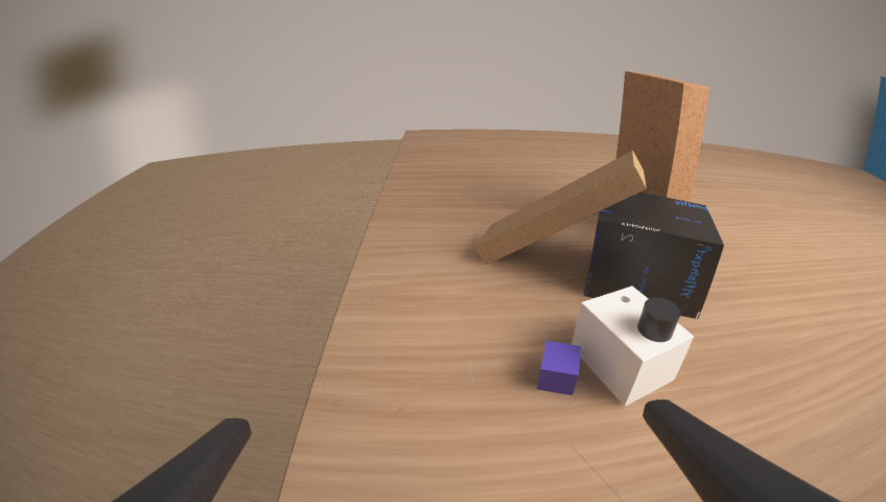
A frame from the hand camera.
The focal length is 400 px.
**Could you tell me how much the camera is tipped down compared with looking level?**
29°

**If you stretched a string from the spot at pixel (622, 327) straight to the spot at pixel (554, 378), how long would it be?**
2.1 in

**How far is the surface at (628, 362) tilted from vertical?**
0°

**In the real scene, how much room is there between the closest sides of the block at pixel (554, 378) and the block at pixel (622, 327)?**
0.3 in

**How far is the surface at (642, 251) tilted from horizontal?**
90°

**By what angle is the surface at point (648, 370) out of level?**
90°

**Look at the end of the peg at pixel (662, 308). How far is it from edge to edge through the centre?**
1.0 in

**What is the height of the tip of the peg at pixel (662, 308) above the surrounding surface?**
0.7 in

